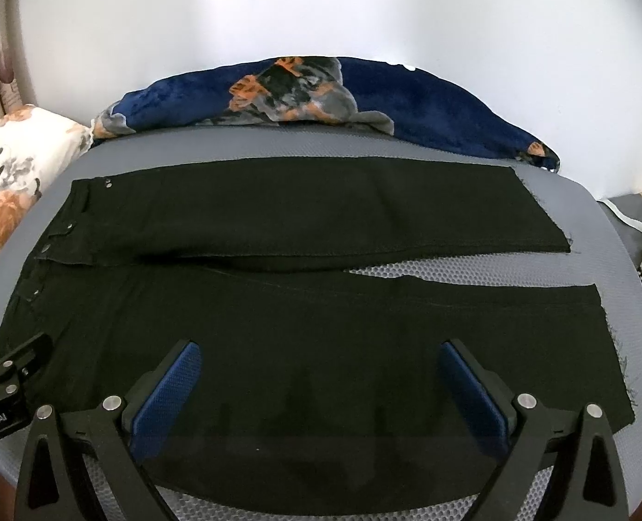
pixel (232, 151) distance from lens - 415 mm.
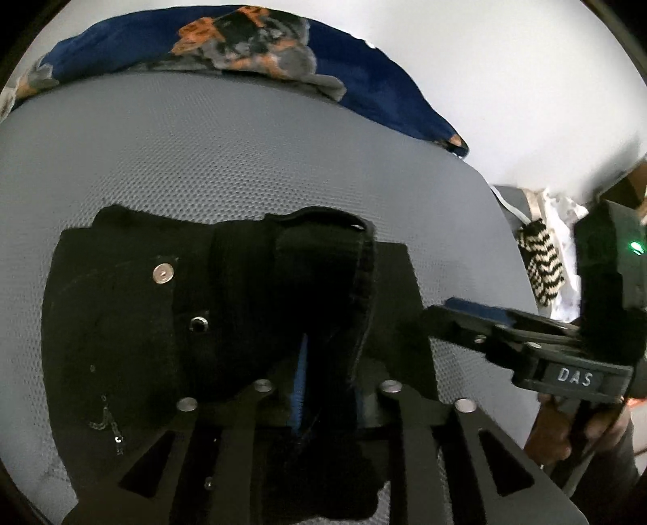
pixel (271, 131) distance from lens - 257 mm.
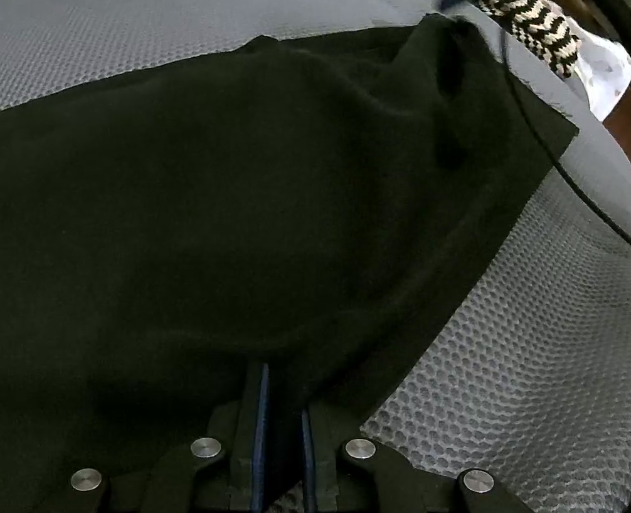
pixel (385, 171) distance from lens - 192 mm.
